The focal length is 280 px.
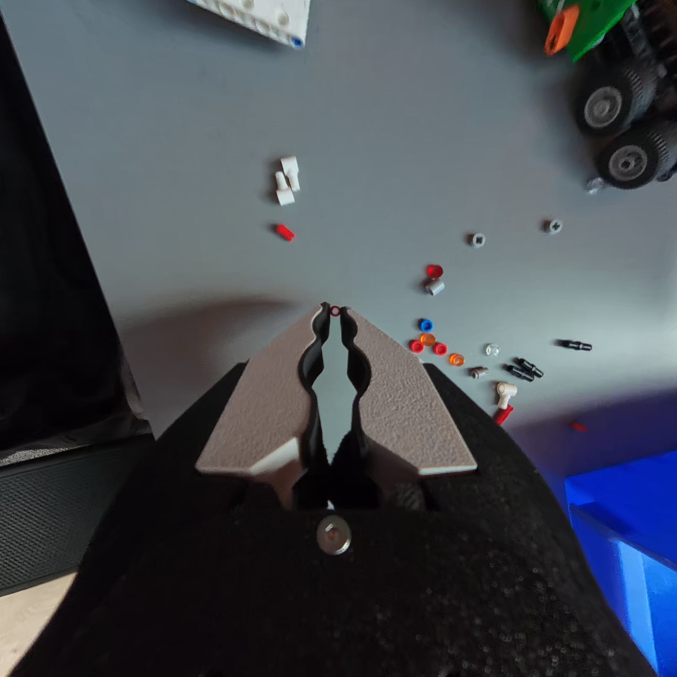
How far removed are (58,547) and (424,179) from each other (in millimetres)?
369

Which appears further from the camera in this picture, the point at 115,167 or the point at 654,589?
the point at 654,589

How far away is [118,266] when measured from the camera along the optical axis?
0.529ft

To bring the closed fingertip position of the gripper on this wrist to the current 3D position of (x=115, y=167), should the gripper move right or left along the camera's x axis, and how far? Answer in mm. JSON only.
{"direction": "left", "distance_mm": 121}

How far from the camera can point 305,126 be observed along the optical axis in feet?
0.52

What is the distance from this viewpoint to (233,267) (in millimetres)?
165

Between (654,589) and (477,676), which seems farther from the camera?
(654,589)

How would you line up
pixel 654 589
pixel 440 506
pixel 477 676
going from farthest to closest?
pixel 654 589, pixel 440 506, pixel 477 676

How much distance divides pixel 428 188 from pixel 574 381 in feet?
0.50

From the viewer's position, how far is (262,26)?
5.29 inches

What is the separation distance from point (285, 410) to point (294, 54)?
190 mm

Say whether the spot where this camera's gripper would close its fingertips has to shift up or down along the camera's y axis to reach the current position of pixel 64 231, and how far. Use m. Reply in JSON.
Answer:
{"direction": "up", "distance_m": 0.071}

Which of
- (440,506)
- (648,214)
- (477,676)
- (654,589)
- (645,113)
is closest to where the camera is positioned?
(477,676)

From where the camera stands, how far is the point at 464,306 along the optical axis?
17.5 cm

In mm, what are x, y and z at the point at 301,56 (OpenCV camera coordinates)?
(-20, -153, 154)

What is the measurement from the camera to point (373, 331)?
0.368 feet

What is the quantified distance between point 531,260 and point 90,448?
0.34m

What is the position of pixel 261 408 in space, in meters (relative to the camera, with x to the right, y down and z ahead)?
(-0.022, 0.019, 0.079)

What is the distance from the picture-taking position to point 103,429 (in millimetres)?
276

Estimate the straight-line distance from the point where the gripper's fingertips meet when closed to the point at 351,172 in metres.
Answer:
0.08

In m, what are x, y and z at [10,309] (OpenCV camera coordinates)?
(-0.242, -0.021, 0.209)

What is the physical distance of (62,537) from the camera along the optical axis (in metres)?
0.22

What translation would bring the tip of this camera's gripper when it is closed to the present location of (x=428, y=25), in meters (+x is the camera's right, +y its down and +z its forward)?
(0.050, -0.156, 0.003)

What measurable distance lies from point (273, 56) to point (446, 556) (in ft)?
0.73

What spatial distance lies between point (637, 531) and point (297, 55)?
0.30 metres

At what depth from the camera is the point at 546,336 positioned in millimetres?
179

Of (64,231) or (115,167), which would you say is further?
(64,231)
